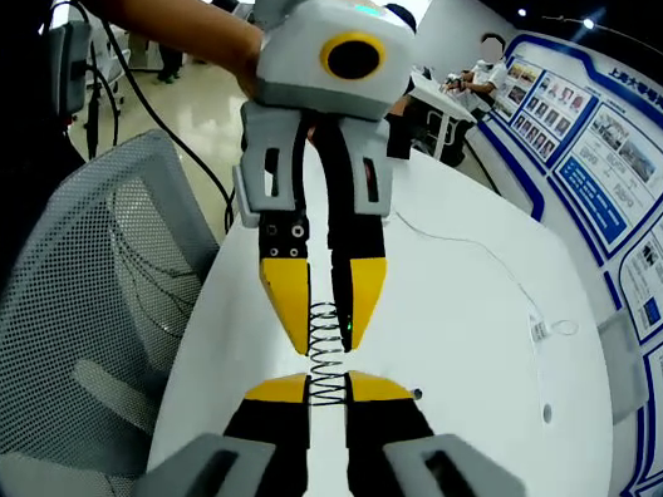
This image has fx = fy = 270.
the spot at pixel (x=505, y=328) distance to camera ... 38.7 centimetres
range to the spot at pixel (x=332, y=429) ... 21.8 centimetres
measured distance the spot at pixel (x=124, y=359) to the spot at pixel (x=373, y=114) ... 30.5 centimetres
depth order the spot at pixel (x=124, y=359) vs the spot at pixel (x=442, y=45) - farther ... the spot at pixel (x=442, y=45)
measured depth of the spot at pixel (x=453, y=64) ... 322.8 centimetres
camera depth of the spot at pixel (x=373, y=114) ... 13.4 centimetres
the spot at pixel (x=401, y=39) depth (from camera) ... 8.4 centimetres
